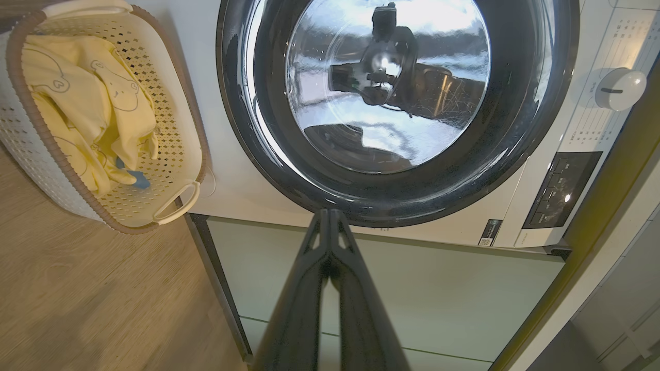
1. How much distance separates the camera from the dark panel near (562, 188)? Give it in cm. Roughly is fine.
About 39 centimeters from the camera.
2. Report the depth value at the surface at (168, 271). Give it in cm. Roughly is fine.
60 centimeters or so.
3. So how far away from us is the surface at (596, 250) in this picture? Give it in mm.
About 404 millimeters from the camera.
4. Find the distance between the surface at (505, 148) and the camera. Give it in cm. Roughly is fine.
Looks like 35 centimeters.
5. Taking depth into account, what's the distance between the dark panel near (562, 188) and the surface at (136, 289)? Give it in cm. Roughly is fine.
It comes to 82 centimeters.
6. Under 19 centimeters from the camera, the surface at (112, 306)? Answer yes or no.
No.
